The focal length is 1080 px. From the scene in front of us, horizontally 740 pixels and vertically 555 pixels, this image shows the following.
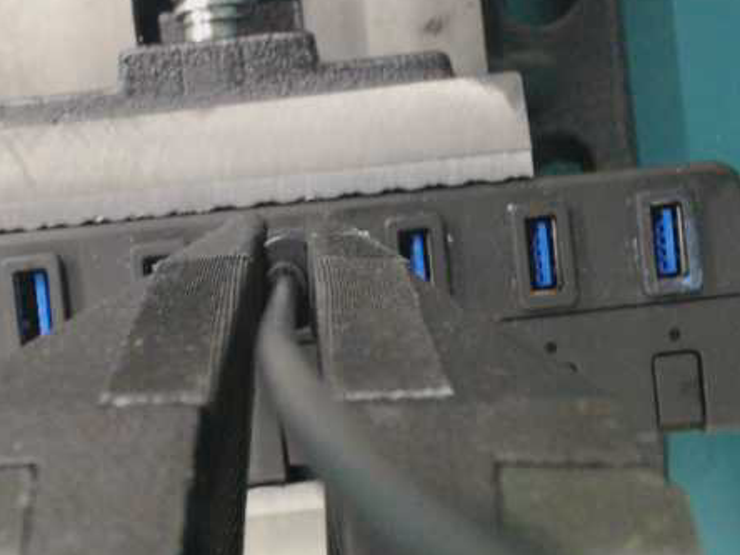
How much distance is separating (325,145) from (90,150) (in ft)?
0.120

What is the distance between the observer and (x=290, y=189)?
17.7 cm

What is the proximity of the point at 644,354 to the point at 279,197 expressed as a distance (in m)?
0.064

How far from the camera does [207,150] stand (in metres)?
0.169

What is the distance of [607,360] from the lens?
0.575 ft

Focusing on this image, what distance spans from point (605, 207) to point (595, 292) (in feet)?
0.044

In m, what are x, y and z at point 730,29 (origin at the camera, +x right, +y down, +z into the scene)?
(0.075, -0.052, 0.227)

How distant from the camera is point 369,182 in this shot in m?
0.173

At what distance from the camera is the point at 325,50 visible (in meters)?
0.185

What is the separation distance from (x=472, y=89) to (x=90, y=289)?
70 mm

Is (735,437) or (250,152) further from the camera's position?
(735,437)

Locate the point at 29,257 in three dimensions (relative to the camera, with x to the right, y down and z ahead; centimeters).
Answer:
(-5.4, -0.3, 17.0)

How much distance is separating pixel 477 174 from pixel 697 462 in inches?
3.97

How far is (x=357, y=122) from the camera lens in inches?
6.63

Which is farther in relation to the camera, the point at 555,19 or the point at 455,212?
the point at 555,19

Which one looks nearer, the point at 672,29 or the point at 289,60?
the point at 289,60

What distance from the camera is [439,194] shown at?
0.170 meters

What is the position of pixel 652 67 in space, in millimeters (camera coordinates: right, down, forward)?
(59, -44, 227)

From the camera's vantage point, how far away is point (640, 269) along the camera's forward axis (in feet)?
0.570

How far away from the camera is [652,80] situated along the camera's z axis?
22.7cm
